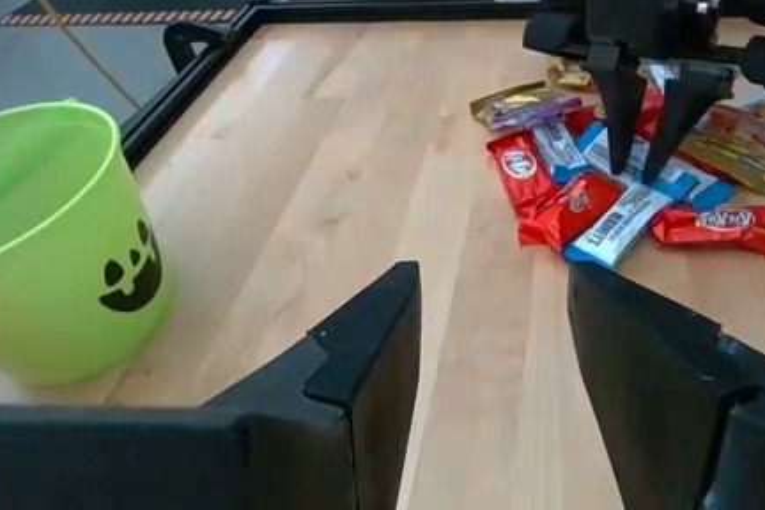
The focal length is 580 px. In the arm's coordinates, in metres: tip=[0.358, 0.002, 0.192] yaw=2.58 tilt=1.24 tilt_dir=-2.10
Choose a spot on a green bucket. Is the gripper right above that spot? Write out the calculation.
Green bucket: pixel (18, 255)
Going straight down, the gripper lands: below the image
Offset right in the image: about -0.219 m
Offset up in the image: about 0.116 m
Image right, in the arm's axes = (cos(yaw), sin(yaw)) = (cos(2.58), sin(2.58)) = (-0.846, 0.533)
Image up, in the arm's axes = (-sin(yaw), cos(yaw)) = (-0.533, -0.846)
Move = offset right * image right + offset up * image up = -0.219 * (-0.846, 0.533) + 0.116 * (-0.533, -0.846) = (0.123, -0.215) m
New position = tip + move = (0.358, 0.002) + (0.123, -0.215) = (0.481, -0.213) m
Length of the move = sqrt(0.123^2 + (-0.215)^2) = 0.248 m
Lined up (within 0.02 m)? 0.248 >= 0.02, so no
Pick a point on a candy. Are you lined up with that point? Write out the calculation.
Candy: pixel (565, 216)
Going straight down, the gripper lands: below the image
Offset right in the image: about 0.054 m
Offset up in the image: about 0.209 m
Image right, in the arm's axes = (cos(yaw), sin(yaw)) = (cos(2.58), sin(2.58)) = (-0.846, 0.533)
Image up, in the arm's axes = (-sin(yaw), cos(yaw)) = (-0.533, -0.846)
Move = offset right * image right + offset up * image up = 0.054 * (-0.846, 0.533) + 0.209 * (-0.533, -0.846) = (-0.157, -0.148) m
New position = tip + move = (0.358, 0.002) + (-0.157, -0.148) = (0.201, -0.146) m
Length of the move = sqrt((-0.157)^2 + (-0.148)^2) = 0.216 m
Lined up (within 0.02 m)? 0.216 >= 0.02, so no
